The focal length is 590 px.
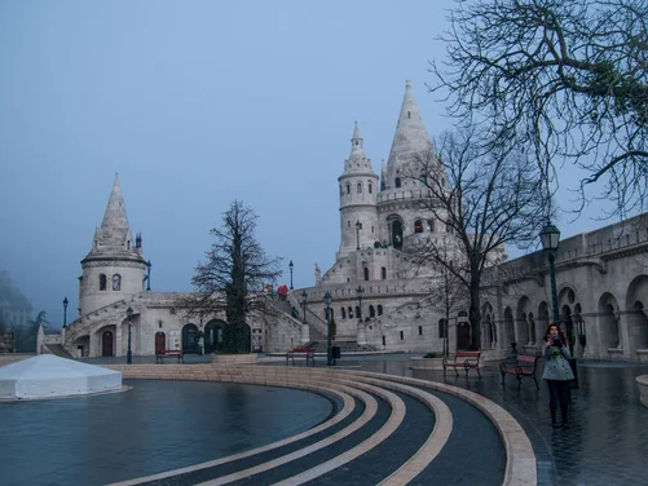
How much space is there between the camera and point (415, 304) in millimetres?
42505

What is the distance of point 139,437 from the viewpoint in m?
11.1

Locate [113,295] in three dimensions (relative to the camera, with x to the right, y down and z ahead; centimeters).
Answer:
(-1878, 467, 5278)

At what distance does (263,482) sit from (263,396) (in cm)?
1169

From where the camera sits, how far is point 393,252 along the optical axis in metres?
59.4

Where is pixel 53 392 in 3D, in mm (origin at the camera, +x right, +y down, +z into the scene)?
(-8761, 4842, 19192)

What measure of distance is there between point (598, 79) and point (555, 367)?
4.84 metres

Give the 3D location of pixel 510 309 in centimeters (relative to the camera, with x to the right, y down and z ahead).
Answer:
(1129, 404, 3588)

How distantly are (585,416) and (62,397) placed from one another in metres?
16.0

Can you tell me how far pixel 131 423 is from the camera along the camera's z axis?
1288 centimetres

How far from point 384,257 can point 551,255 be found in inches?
1770

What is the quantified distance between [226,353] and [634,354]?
19.0 metres

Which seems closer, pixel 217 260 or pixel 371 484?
pixel 371 484

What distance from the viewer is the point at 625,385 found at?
46.1 ft

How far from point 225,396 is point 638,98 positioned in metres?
14.3

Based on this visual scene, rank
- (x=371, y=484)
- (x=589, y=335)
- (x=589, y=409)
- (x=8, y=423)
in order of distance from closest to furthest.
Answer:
(x=371, y=484), (x=589, y=409), (x=8, y=423), (x=589, y=335)

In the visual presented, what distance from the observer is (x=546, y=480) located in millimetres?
6057

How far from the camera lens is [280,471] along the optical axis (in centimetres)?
775

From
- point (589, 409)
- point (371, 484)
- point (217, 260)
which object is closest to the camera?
point (371, 484)

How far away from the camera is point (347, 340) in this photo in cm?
4456

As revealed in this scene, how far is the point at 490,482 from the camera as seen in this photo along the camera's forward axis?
20.9 feet

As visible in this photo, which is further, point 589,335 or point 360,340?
point 360,340
